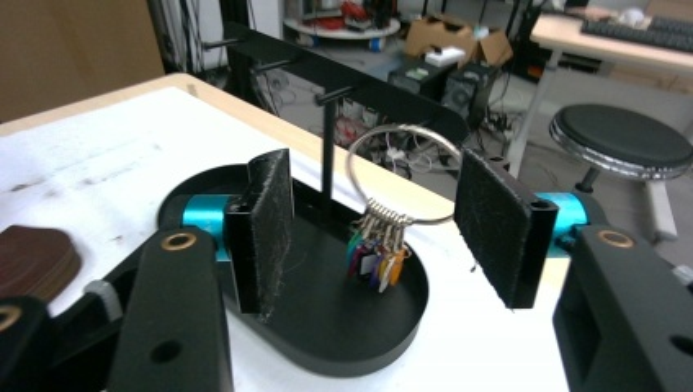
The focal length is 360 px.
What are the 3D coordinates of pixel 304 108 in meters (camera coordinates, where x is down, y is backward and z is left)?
(-0.492, -2.013, 0.235)

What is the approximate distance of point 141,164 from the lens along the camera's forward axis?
47.2 cm

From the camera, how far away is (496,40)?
2368 millimetres

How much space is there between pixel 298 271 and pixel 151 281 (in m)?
0.301

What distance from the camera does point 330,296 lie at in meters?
0.335

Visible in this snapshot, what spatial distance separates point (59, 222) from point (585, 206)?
47.6 centimetres

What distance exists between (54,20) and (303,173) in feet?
5.396

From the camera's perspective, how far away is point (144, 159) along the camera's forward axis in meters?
0.481

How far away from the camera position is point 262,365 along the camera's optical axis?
28.3 centimetres

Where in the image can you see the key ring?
(396, 178)

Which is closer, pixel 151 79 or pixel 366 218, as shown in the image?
pixel 366 218

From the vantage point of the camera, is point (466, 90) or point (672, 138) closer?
point (672, 138)

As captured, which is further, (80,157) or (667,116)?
(667,116)

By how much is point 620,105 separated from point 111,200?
1776 millimetres

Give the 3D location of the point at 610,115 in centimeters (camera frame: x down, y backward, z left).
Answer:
(-22.1, -97.0, -72.7)

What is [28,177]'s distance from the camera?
0.436 metres

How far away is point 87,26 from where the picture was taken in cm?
153.6

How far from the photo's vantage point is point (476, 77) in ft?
5.358
